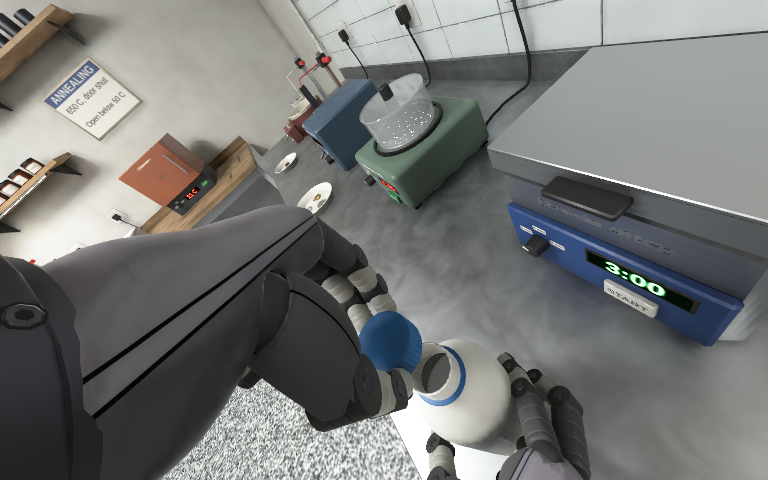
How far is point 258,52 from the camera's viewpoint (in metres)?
1.859

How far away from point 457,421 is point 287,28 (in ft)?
7.227

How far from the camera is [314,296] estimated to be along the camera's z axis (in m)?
0.079

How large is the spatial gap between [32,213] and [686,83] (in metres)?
2.872

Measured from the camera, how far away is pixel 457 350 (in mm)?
200

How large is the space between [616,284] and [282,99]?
230.9 centimetres

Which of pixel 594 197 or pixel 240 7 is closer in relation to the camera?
pixel 594 197

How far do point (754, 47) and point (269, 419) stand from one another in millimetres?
2051

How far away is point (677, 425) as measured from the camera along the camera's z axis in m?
0.228

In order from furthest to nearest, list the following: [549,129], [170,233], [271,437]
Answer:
[271,437], [549,129], [170,233]

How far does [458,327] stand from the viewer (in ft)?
1.228

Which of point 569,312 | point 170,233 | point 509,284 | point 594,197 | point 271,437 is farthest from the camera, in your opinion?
point 271,437

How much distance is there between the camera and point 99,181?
5.882 ft

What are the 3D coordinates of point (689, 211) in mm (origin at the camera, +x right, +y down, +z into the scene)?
(191, -18, 171)

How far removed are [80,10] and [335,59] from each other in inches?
54.21

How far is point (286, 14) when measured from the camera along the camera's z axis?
60.66 inches

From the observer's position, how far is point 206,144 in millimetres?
1962

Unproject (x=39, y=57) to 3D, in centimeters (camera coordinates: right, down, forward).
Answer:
(-183.8, -97.4, 145.9)

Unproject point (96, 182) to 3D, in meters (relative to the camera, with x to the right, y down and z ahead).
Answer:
(-1.880, -0.376, 1.788)

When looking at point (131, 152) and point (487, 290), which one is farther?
point (131, 152)

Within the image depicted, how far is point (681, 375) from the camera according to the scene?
0.242 metres

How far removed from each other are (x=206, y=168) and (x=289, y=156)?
99.7 centimetres
